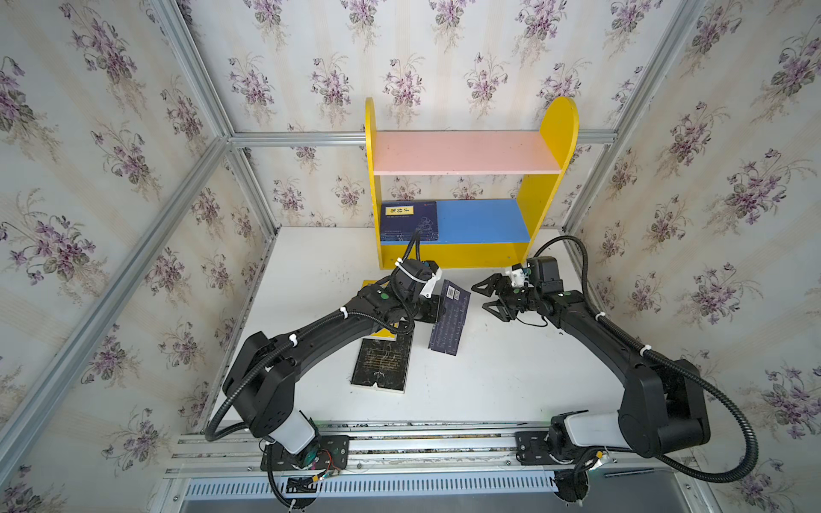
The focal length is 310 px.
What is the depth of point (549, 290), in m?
0.683
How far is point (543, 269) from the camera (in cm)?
68.1
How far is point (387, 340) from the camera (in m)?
0.908
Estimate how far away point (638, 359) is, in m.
0.464
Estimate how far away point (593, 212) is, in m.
1.170
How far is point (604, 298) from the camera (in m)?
1.086
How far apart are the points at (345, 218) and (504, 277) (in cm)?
71.0
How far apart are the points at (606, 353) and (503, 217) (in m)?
0.642
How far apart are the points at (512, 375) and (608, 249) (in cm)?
56.8
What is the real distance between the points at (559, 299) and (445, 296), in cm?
28.0
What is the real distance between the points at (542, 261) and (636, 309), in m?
0.491
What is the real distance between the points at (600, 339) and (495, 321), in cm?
45.9
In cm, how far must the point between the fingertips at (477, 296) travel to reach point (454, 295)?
6.7
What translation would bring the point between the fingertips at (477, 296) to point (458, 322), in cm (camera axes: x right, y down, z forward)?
-5.2, 7.3, 1.3
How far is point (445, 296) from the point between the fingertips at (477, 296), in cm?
10.3
